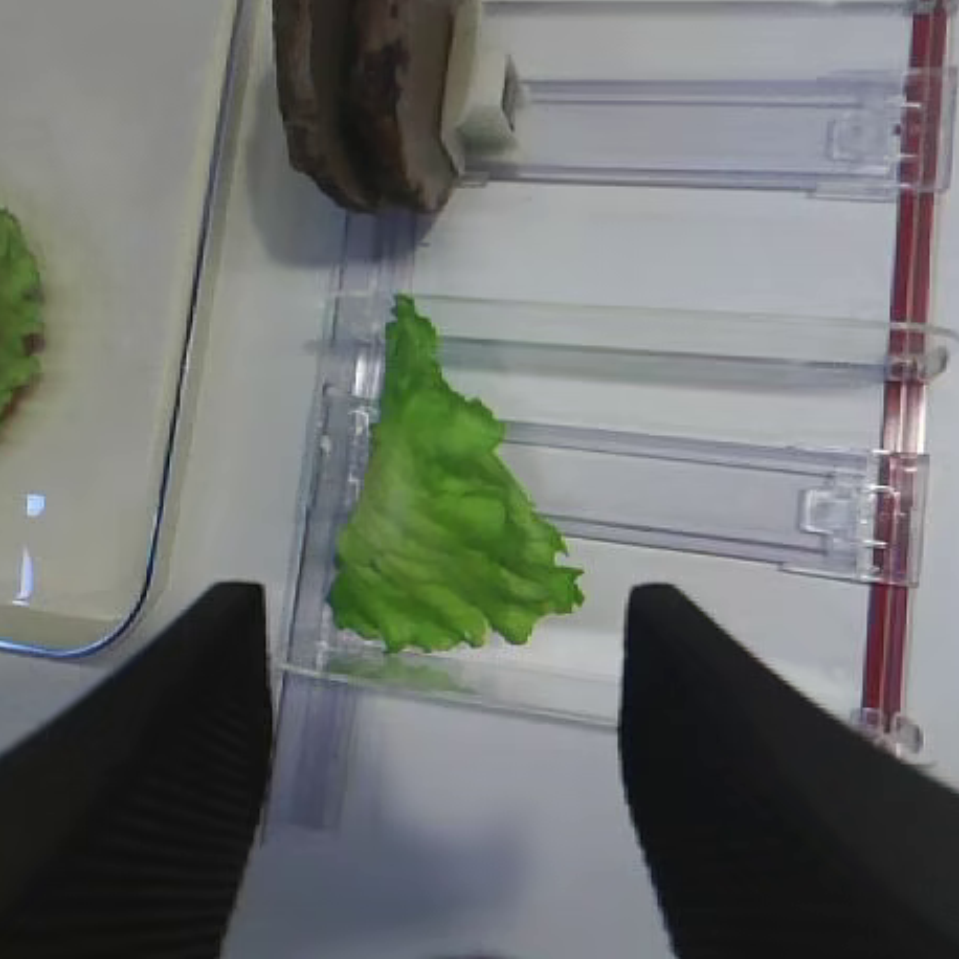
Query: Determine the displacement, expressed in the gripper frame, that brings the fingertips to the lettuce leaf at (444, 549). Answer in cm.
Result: 0.1 centimetres left; 6.4 centimetres down; 13.7 centimetres forward
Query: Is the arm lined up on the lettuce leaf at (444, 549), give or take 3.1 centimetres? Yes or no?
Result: no
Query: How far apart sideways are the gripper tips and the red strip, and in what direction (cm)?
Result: 14.0 centimetres right
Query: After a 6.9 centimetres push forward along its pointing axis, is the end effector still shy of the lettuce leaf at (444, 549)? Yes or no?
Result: yes
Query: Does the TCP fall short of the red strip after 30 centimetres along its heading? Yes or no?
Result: no
